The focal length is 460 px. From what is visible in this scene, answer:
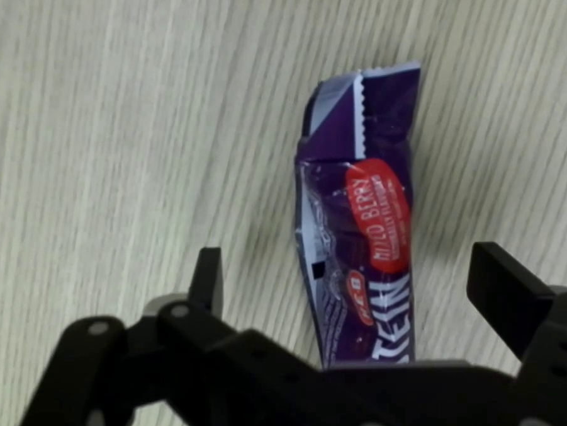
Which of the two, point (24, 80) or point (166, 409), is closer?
point (24, 80)

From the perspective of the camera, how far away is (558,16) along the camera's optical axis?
6.52 inches

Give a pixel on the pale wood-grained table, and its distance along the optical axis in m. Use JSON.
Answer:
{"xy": [136, 147], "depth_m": 0.180}

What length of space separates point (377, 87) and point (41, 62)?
0.13 meters

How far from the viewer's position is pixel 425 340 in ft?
0.62

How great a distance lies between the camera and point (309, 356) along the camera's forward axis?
193mm

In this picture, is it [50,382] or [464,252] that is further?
[464,252]

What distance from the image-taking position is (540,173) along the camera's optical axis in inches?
6.89

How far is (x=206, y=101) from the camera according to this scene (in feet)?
0.57

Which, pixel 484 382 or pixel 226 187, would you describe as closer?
pixel 484 382

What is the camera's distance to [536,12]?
16.6 centimetres

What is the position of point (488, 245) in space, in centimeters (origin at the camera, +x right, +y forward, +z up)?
(6.7, 15.5, -1.1)

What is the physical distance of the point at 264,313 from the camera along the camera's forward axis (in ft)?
0.62

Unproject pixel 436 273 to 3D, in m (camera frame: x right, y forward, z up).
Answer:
(0.059, 0.184, -0.024)

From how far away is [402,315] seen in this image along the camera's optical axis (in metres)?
0.15

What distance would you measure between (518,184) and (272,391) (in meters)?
0.14

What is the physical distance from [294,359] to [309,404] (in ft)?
0.05

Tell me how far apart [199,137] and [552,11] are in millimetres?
132
